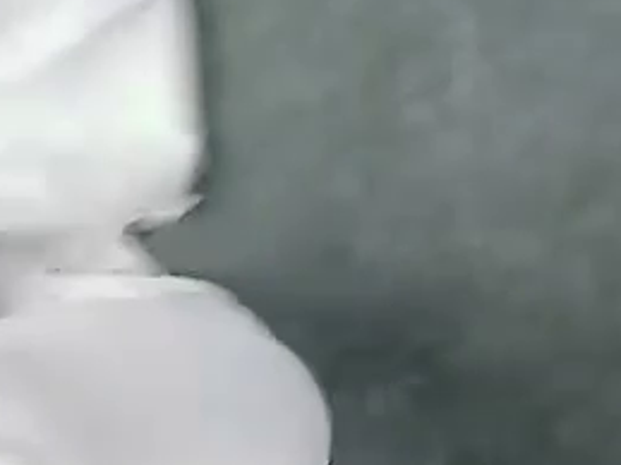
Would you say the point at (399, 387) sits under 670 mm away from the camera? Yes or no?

yes

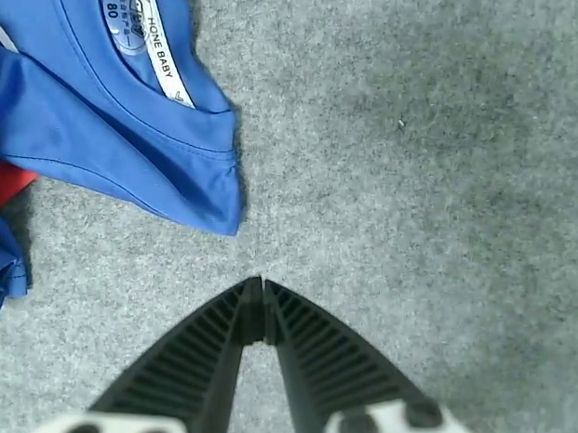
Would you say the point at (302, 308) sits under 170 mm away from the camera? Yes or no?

yes

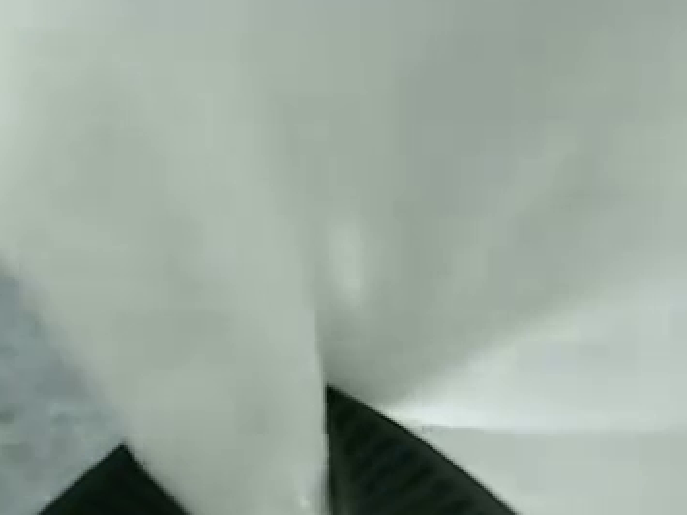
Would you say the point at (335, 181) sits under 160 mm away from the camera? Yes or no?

yes

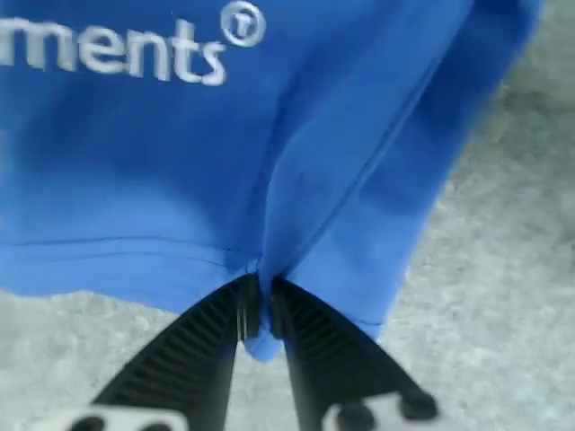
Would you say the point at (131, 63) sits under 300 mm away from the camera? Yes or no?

yes

